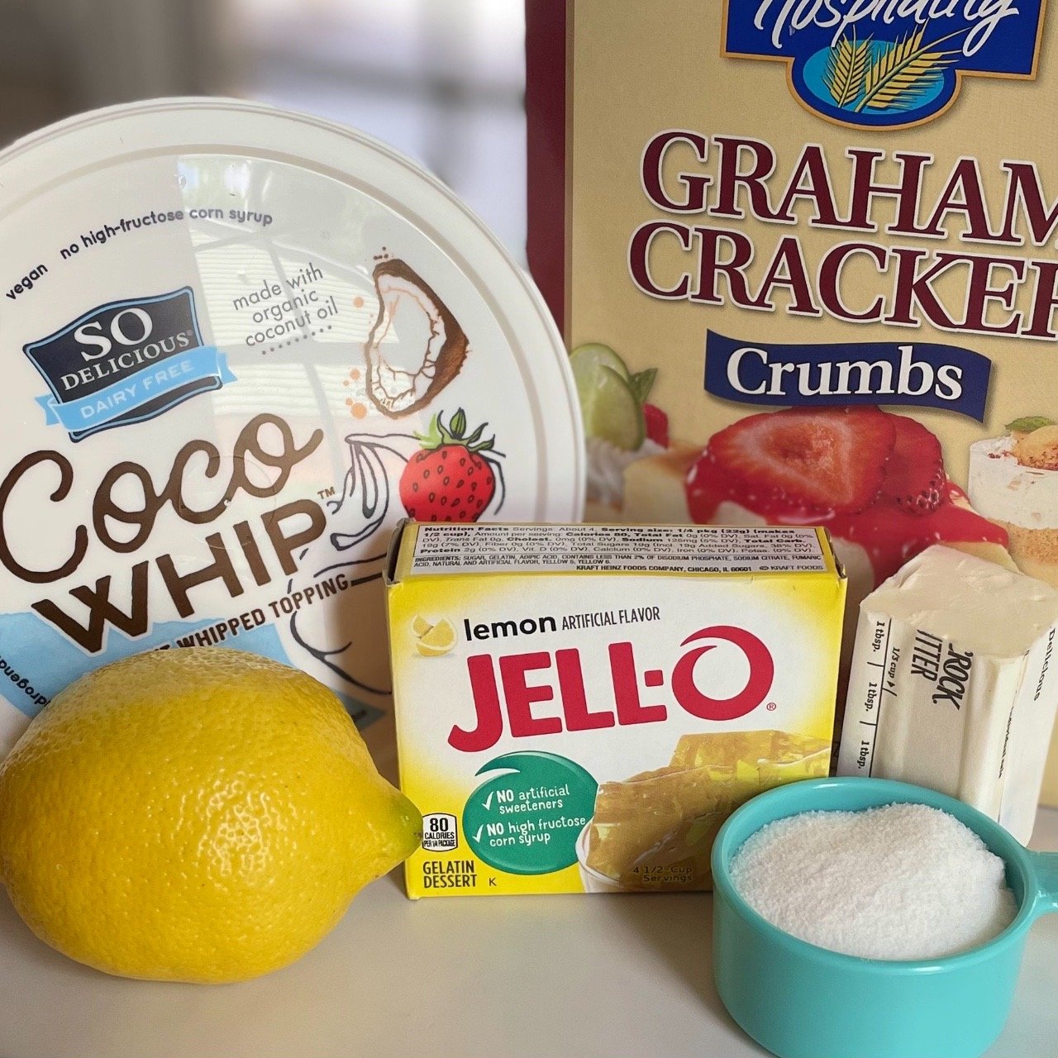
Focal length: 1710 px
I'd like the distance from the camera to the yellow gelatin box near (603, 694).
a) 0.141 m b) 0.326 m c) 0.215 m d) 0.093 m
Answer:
b
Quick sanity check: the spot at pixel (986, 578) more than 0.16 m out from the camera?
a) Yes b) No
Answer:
a
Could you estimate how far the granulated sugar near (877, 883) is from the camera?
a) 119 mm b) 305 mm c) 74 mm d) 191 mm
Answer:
b
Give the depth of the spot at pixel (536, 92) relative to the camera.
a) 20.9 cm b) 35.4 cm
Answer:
b
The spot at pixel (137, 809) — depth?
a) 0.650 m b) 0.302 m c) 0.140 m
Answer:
b
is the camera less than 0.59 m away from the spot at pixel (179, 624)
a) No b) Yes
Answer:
b
